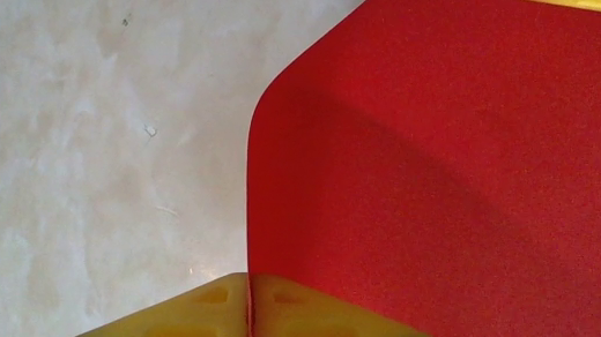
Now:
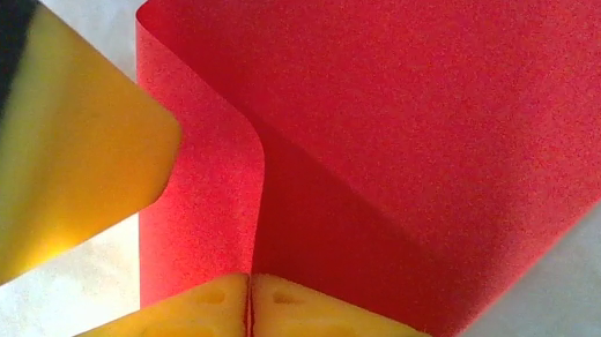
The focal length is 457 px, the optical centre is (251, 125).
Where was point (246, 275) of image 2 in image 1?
on the gripper
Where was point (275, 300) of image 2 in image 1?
on the gripper
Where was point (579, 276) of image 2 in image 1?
out of view
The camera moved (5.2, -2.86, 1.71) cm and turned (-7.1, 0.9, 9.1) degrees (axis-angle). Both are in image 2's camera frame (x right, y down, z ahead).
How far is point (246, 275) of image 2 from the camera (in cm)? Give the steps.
Match in image 1: it moves with the camera, so can't triangulate
Estimated depth ≈ 8.8 cm
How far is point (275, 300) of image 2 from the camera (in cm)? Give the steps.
Match in image 1: it moves with the camera, so can't triangulate
Estimated depth ≈ 7.7 cm
